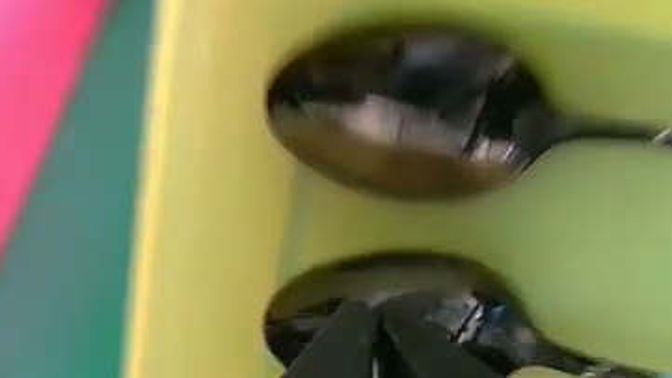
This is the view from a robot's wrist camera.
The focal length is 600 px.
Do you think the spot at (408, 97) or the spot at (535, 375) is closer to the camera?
The nearer one is the spot at (408, 97).
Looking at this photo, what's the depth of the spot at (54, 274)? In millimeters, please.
It's about 176 millimetres away.
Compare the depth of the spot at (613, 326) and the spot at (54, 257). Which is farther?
The spot at (54, 257), I'd say.
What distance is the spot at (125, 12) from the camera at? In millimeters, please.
Looks like 158 millimetres.
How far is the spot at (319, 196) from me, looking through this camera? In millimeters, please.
Approximately 156 millimetres.
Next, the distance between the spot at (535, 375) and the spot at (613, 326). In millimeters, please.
It comes to 22 millimetres.
